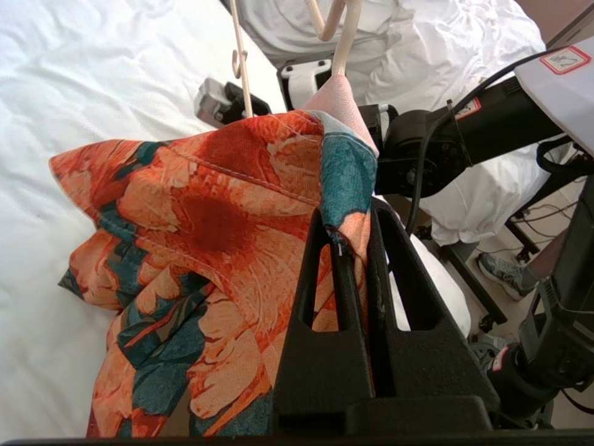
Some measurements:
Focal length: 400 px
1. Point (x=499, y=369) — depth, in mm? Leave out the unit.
539
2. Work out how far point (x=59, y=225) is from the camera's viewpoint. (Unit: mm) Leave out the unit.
450
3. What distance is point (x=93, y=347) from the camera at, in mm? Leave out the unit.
411
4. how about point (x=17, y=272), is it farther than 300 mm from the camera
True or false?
True.
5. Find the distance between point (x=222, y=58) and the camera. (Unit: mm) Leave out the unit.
713
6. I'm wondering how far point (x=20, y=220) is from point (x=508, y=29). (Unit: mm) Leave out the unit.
1446
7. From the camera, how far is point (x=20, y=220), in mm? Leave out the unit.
436
